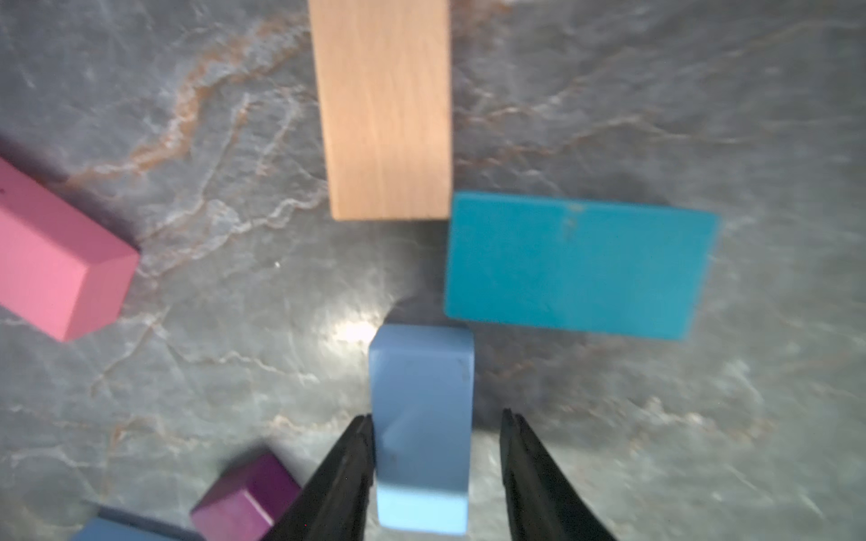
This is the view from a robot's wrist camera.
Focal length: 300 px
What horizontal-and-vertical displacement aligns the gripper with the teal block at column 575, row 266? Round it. 3 cm to the right, 5 cm up
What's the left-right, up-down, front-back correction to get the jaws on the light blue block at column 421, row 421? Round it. 0 cm to the left, 1 cm up, 0 cm back
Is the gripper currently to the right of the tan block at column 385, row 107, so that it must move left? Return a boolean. true
